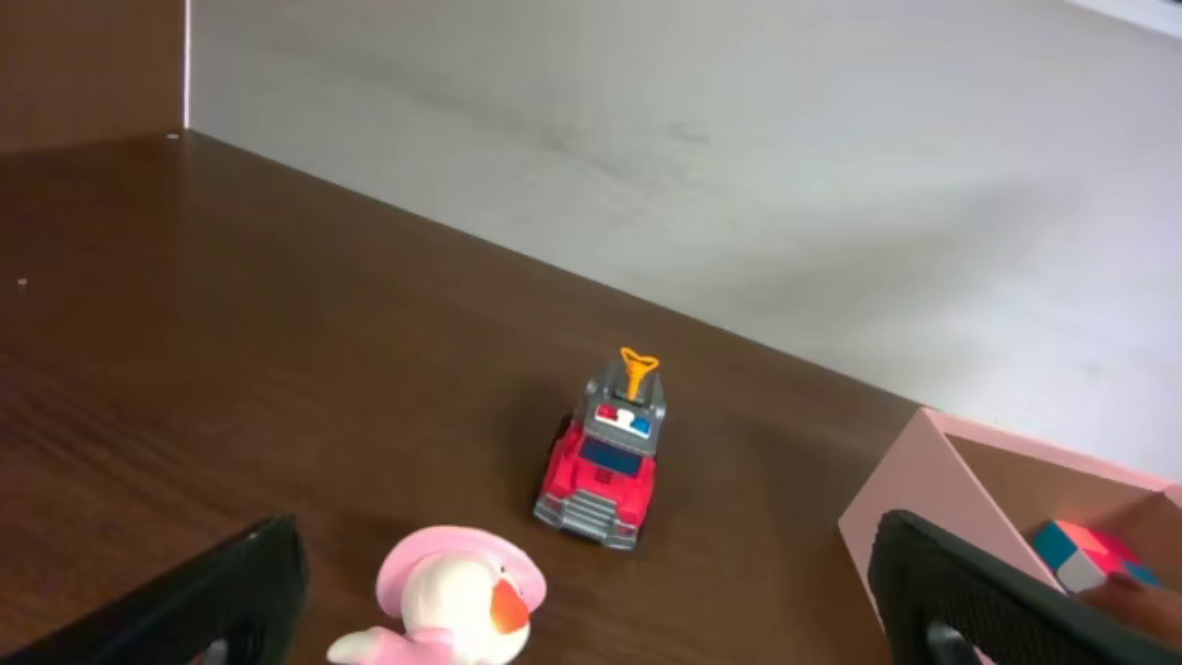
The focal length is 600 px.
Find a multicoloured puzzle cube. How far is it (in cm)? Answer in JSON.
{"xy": [1081, 553], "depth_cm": 36.5}
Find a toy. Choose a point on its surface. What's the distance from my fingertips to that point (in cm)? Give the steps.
Where the fingertips would meet: at (586, 546), depth ~ 9.5 cm
Toy: at (601, 473), depth ~ 31.1 cm
Ahead = object depth - fingertip depth = 31.1 - 9.5 = 21.6 cm
Right of the fingertips ~ 0.5 cm
Down from the fingertips ~ 3.9 cm
Distance = sqrt(ahead**2 + right**2 + down**2) = sqrt(21.6**2 + 0.5**2 + 3.9**2) = 22.0 cm
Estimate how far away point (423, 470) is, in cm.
33.7
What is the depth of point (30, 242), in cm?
40.1
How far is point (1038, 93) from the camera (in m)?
0.493
